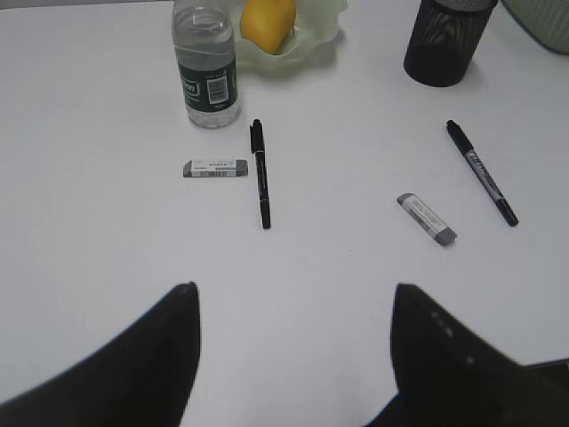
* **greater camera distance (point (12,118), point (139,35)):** Point (139,35).
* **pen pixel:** (261,172)
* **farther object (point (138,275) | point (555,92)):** Point (555,92).
